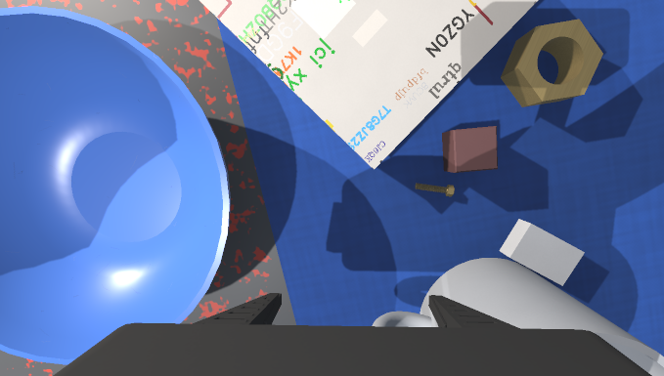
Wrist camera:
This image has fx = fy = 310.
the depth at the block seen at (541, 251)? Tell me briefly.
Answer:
About 0.173 m.
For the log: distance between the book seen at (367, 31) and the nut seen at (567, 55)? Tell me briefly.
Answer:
Roughly 0.114 m in a straight line.
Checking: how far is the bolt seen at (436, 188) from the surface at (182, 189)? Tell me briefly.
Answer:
About 0.157 m, straight-line.
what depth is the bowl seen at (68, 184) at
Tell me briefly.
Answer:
Estimated at 0.202 m.
